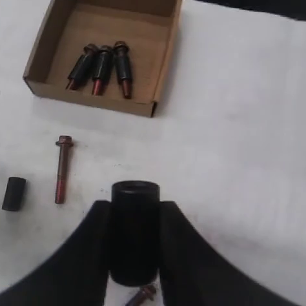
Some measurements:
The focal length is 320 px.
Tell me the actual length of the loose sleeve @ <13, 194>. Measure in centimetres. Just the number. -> 3.5
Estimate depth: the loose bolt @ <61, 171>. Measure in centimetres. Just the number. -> 34.8
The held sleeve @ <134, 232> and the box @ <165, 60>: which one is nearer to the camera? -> held sleeve
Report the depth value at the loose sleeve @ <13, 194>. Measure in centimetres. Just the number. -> 33.3
